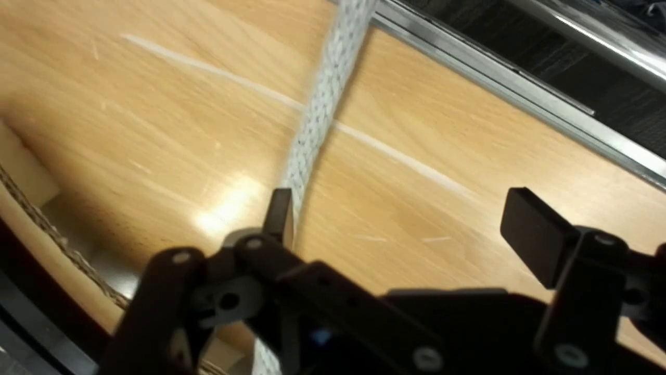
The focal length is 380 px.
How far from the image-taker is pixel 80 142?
270 mm

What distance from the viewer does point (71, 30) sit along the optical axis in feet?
0.773

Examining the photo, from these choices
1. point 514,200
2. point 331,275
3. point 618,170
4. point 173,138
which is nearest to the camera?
point 331,275

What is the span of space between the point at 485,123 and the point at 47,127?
293 mm

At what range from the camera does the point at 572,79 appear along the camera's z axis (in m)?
0.221

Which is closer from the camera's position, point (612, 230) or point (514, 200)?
point (514, 200)

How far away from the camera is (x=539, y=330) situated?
7.4cm

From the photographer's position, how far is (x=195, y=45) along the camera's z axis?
8.91 inches

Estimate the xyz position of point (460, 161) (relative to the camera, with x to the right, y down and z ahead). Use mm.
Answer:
(76, -17, 229)

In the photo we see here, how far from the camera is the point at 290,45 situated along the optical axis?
0.713 ft

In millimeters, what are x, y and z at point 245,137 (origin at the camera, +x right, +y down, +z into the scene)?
(-57, -34, 246)

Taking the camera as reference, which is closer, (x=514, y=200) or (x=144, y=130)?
(x=514, y=200)

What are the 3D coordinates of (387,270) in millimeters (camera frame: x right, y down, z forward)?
(38, 57, 270)

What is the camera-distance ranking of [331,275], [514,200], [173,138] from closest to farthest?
[331,275]
[514,200]
[173,138]

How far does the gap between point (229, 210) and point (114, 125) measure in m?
0.095

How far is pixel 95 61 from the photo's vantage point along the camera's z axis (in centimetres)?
24.1

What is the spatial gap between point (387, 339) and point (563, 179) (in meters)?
0.198

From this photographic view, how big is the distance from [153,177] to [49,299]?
0.102 m

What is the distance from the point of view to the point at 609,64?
0.216m

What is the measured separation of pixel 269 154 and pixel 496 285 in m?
0.177

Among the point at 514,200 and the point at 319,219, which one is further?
the point at 319,219

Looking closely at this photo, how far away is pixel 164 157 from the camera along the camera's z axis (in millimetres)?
263

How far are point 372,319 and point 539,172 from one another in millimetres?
188
